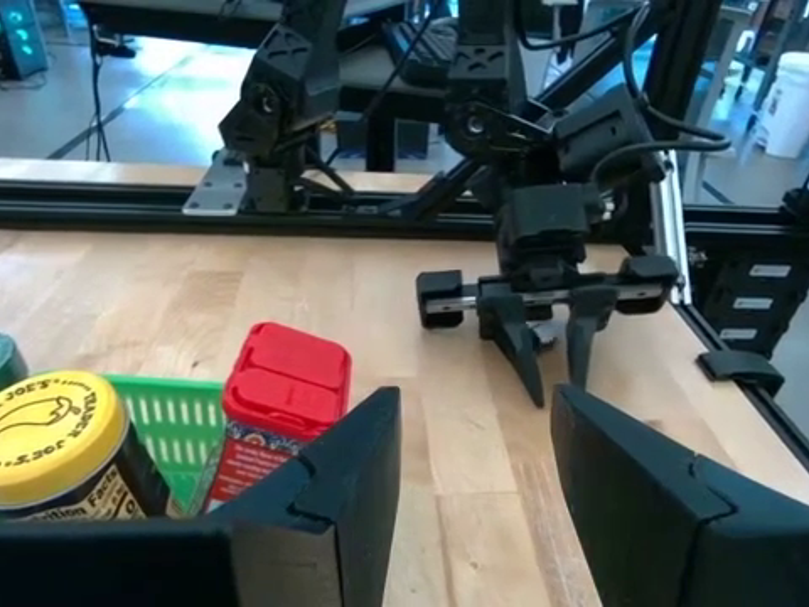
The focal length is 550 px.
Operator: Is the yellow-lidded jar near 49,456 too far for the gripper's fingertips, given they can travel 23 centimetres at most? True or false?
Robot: False
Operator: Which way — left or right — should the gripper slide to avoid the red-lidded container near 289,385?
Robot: right
